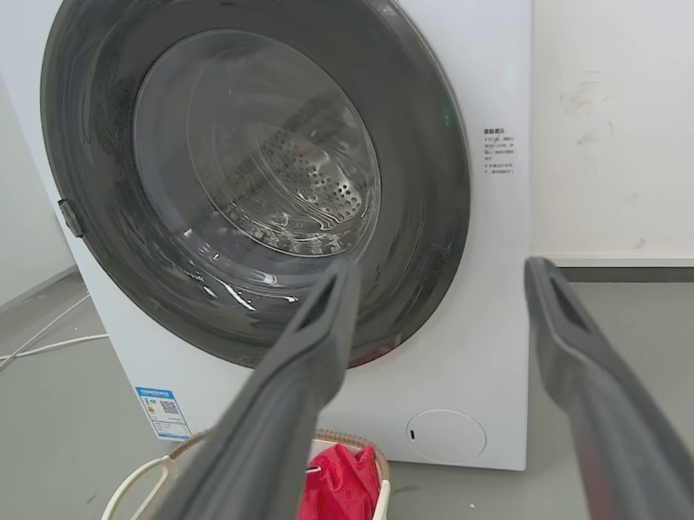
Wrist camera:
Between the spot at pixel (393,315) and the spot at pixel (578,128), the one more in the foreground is the spot at pixel (393,315).
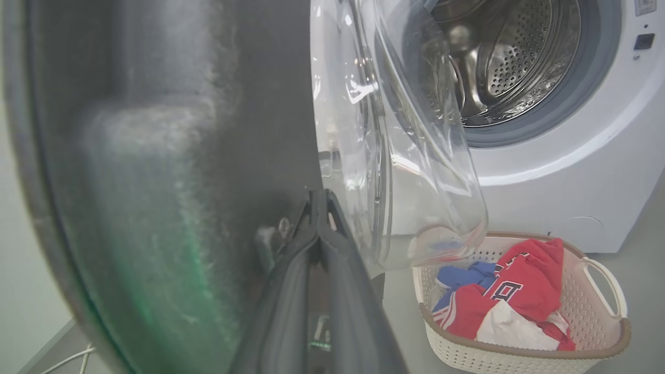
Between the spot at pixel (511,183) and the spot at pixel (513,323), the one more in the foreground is the spot at pixel (513,323).
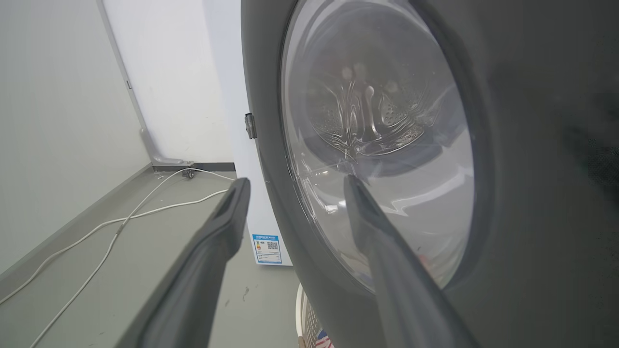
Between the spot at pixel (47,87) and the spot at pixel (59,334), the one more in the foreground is the spot at pixel (59,334).
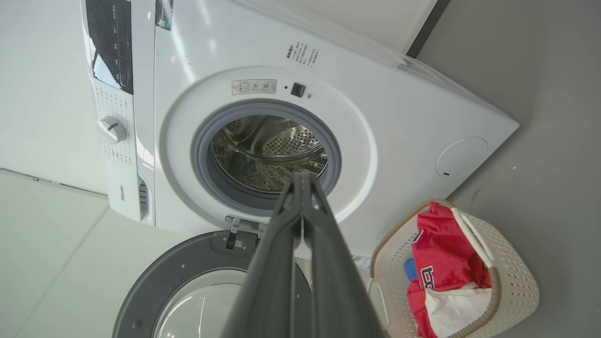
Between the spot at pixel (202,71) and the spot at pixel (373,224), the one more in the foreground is the spot at pixel (202,71).
